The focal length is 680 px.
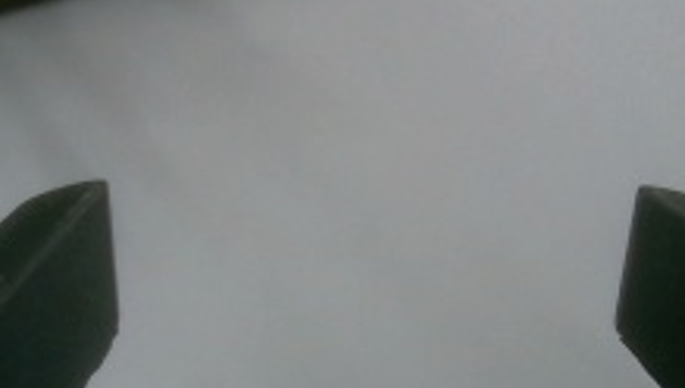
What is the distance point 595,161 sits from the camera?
11.17 inches

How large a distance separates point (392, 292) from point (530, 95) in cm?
13.4

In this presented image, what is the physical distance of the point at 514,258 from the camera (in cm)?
24.4

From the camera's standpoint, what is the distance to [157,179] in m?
0.260

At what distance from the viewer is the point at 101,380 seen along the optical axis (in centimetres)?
20.1

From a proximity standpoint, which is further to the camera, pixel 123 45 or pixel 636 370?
pixel 123 45

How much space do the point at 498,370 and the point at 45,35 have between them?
10.26 inches

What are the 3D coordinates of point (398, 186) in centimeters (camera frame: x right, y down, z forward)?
(2.1, -0.3, 26.6)

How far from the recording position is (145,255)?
234 millimetres

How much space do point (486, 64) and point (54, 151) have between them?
200 mm

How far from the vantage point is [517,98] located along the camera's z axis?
31.1 centimetres

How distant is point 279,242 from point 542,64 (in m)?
0.169

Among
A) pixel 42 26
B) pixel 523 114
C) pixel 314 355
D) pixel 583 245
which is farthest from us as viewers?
pixel 42 26

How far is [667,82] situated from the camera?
327mm

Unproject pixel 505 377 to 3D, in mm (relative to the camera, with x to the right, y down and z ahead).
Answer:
(49, 55, 211)

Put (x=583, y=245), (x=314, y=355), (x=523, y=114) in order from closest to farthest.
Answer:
(x=314, y=355) → (x=583, y=245) → (x=523, y=114)

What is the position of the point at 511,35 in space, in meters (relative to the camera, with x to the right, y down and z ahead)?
(0.086, -0.081, 0.349)

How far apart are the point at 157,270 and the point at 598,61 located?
0.769 ft

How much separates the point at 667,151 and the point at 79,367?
27.0 cm

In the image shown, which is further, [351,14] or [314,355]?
[351,14]

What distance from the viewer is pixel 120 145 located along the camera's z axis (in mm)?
272

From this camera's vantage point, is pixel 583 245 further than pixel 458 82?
No

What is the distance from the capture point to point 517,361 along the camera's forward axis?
21.5 cm
